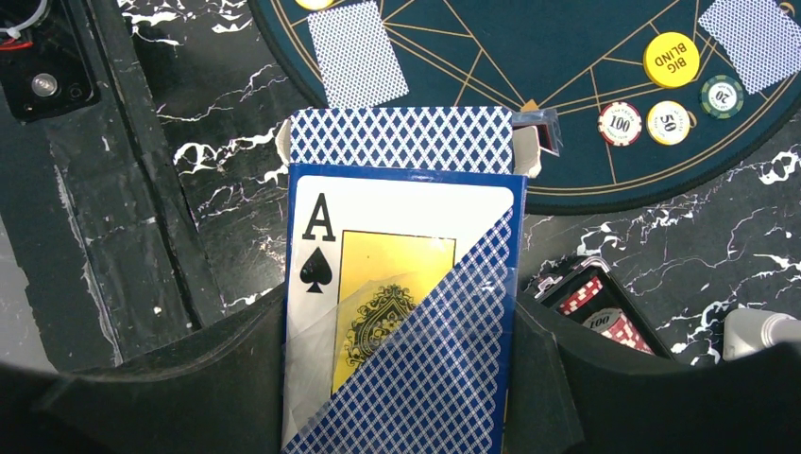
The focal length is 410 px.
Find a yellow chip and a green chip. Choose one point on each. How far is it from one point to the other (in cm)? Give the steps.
Yellow chip: at (672, 61), depth: about 37.0 cm
Green chip: at (722, 90), depth: about 37.3 cm
Offset in the image plane: about 5.5 cm
Depth offset = 37.3 - 37.0 = 0.3 cm
Distance = sqrt(offset in the image plane^2 + depth offset^2) = sqrt(5.5^2 + 0.3^2) = 5.5 cm
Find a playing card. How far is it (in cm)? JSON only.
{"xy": [387, 224], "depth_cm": 11.2}
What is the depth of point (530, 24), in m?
0.369
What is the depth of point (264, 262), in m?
0.354
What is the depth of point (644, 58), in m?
0.370
